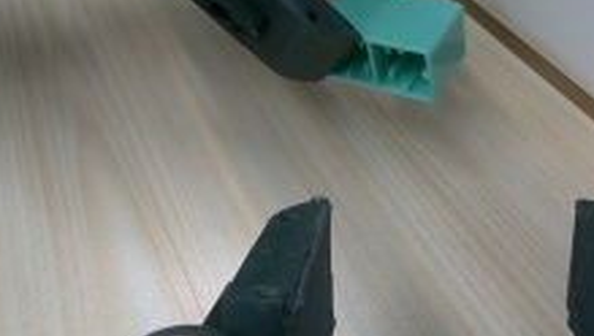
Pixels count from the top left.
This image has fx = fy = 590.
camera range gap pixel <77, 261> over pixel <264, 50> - 3.4 cm
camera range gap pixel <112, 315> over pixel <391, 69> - 2.2 cm
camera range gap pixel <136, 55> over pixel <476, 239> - 8.7 cm
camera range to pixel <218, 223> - 17.3 cm
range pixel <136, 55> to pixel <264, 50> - 10.0 cm
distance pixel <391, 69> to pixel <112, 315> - 9.8 cm
